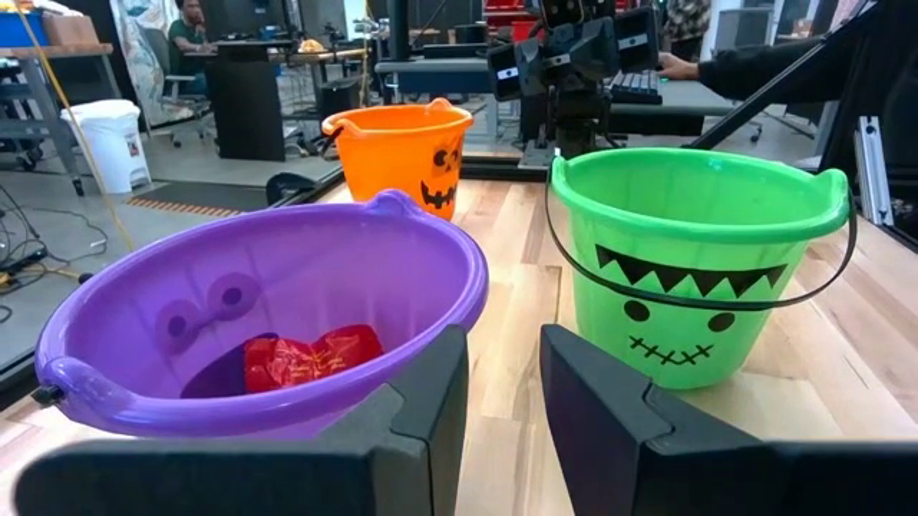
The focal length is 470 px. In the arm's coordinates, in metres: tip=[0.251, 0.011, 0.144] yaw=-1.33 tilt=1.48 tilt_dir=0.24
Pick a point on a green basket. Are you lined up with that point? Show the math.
Green basket: at (667, 303)
Where the gripper would land if lowered straight down: below the image
Error right in the image: about 0.111 m
Error up in the image: about 0.148 m
Image right, in the arm's axes = (cos(yaw), sin(yaw)) = (cos(-1.33), sin(-1.33)) = (0.238, -0.971)
Image up, in the arm's axes = (-sin(yaw), cos(yaw)) = (0.971, 0.238)
Move = error right * image right + error up * image up = 0.111 * (0.238, -0.971) + 0.148 * (0.971, 0.238) = (0.170, -0.073) m
Goal = tip + move = (0.251, 0.011) + (0.170, -0.073) = (0.421, -0.062) m
Distance to move = sqrt(0.170^2 + (-0.073)^2) = 0.185 m
Lined up (within 0.02 m)? 0.185 >= 0.02, so no
